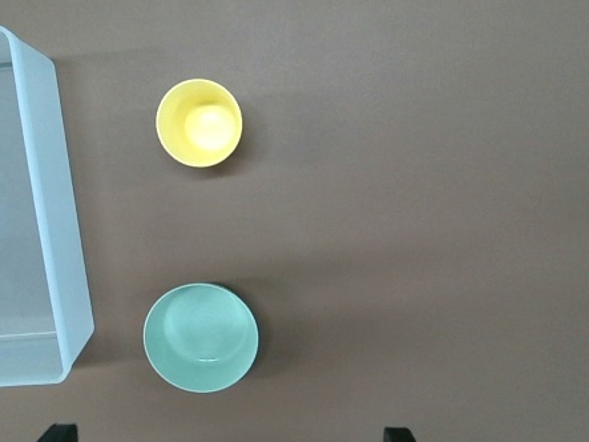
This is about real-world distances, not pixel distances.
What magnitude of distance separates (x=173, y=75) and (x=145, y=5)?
0.236ft

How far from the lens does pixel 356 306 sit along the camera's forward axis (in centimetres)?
57.3

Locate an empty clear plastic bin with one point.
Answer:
(63, 221)

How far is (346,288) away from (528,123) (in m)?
0.256

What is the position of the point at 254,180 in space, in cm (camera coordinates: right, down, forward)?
(-4.3, -4.3, 54.8)

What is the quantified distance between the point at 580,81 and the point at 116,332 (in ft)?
1.842

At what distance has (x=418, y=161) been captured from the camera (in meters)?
0.551

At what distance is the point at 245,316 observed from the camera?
1.863 ft

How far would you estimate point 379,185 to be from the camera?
1.816 ft

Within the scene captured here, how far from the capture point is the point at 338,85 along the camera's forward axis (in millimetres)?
536

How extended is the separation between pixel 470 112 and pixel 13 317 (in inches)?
21.37

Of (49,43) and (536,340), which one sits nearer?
(49,43)

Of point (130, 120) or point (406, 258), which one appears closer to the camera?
point (130, 120)

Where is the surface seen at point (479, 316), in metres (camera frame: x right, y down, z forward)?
(0.205, 0.106, 0.580)

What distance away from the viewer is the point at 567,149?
21.88 inches

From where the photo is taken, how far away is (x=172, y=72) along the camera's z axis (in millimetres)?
527

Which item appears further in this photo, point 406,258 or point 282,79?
point 406,258

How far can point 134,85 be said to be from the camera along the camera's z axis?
1.731 ft
